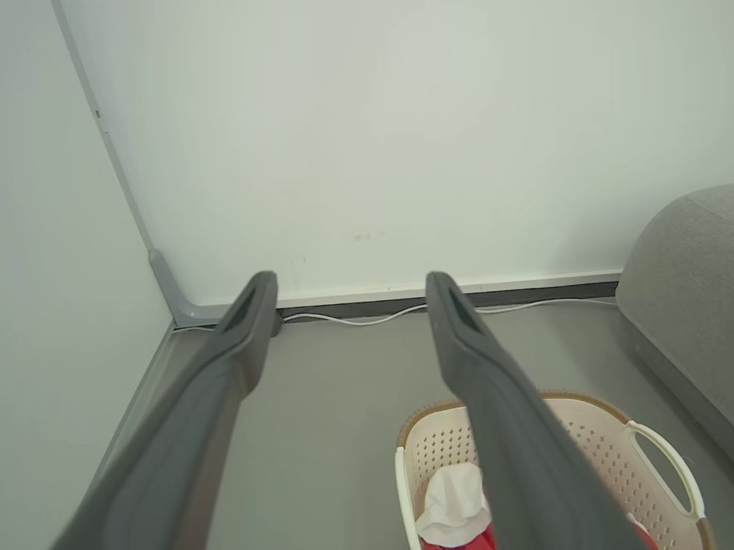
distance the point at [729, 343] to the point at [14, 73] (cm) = 89.5
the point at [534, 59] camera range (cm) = 56.8
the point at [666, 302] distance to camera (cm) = 55.6
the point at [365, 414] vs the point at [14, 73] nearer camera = point at [14, 73]
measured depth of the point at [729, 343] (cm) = 46.6
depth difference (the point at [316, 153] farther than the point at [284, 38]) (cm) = 9.9
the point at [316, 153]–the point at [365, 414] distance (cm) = 43.2
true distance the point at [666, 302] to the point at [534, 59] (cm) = 40.6
